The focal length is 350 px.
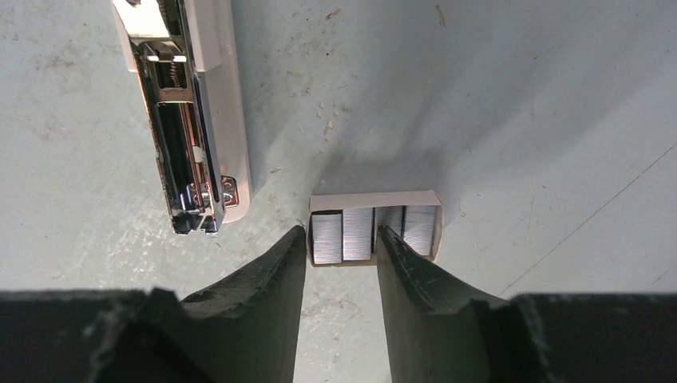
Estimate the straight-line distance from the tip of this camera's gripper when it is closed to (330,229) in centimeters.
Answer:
0.5

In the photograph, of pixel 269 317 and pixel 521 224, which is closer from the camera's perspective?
pixel 269 317

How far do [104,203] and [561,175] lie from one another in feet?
0.651

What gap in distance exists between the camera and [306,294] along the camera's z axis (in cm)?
17.5

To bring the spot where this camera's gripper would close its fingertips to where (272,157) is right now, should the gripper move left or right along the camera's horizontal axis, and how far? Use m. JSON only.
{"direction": "left", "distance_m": 0.027}

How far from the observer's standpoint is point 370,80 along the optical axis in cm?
12.7

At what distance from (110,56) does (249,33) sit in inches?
1.93

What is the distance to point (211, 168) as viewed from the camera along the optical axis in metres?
0.113

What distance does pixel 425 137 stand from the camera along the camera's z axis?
5.47 inches

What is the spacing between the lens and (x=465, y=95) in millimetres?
132

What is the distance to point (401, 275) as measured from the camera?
9.0 cm

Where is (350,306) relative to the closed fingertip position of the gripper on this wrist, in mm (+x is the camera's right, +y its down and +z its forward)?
(6, 42, 32)

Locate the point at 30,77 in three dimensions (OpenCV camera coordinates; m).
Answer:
(-0.109, -0.040, 0.120)

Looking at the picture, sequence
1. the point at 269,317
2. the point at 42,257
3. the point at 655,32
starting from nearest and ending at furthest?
the point at 269,317 → the point at 655,32 → the point at 42,257

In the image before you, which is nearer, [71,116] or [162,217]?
[71,116]

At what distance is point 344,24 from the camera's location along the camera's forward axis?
0.386ft

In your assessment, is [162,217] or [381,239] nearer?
[381,239]

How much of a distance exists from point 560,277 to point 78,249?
0.238m

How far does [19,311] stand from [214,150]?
0.085 m

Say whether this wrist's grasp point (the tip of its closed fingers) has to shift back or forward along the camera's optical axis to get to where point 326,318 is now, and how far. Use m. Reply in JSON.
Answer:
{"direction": "forward", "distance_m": 0.035}

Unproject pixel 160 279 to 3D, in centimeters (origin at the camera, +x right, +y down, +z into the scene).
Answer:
(-8.7, 4.2, 16.5)

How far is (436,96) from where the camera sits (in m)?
0.131

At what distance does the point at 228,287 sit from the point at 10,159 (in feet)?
0.392

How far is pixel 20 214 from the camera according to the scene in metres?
0.144

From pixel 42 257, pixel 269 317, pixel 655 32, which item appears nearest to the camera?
pixel 269 317

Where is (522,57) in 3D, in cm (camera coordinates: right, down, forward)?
(6.7, -5.0, 12.6)
